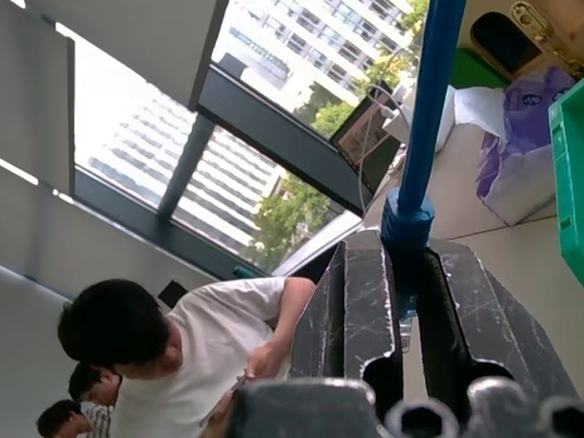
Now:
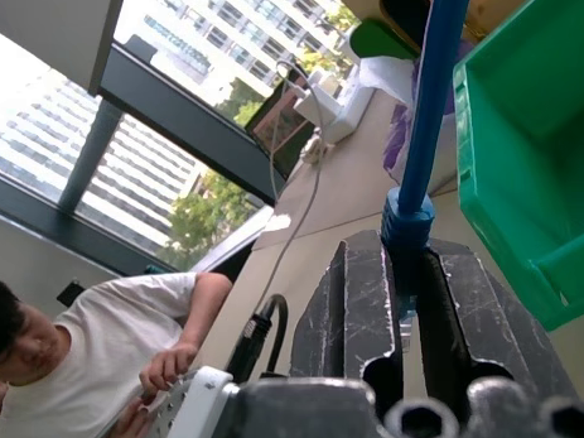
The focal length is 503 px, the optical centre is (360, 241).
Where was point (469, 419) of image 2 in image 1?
on the gripper
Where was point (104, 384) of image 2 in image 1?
[206, 381]
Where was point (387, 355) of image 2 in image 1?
on the gripper
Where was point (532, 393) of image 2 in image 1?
on the gripper
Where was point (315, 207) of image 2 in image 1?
hidden
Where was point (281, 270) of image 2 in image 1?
hidden
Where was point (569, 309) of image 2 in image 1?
out of view
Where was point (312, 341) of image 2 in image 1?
on the gripper
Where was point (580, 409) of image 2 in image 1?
on the gripper
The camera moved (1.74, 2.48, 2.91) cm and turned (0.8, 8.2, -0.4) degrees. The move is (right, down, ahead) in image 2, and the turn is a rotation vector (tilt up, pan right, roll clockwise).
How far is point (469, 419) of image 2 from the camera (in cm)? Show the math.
Same point in image 1: it moves with the camera, so can't triangulate
Estimated depth ~ 6.0 cm
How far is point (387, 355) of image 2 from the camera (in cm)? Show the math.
Same point in image 1: it moves with the camera, so can't triangulate
Estimated depth ~ 6.5 cm
